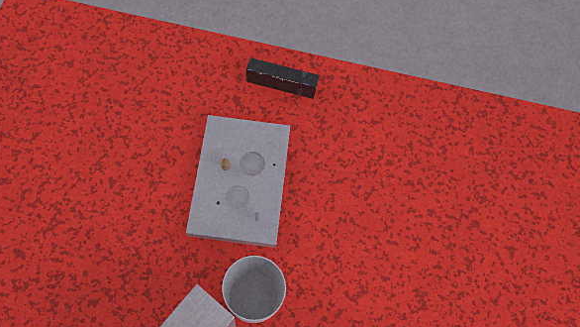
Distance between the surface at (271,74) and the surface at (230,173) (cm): 16.9
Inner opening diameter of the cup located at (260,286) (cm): 7.6
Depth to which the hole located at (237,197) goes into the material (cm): 0.4
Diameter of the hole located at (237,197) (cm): 3.5
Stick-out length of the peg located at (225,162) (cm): 1.6
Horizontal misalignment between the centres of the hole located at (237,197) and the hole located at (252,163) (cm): 5.6
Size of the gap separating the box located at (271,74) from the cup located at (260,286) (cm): 28.4
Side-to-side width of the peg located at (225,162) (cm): 1.3
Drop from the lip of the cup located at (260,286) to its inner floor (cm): 7.7
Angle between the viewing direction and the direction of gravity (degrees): 22
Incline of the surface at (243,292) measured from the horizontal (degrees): 0
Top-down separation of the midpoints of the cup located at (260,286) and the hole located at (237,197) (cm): 13.9
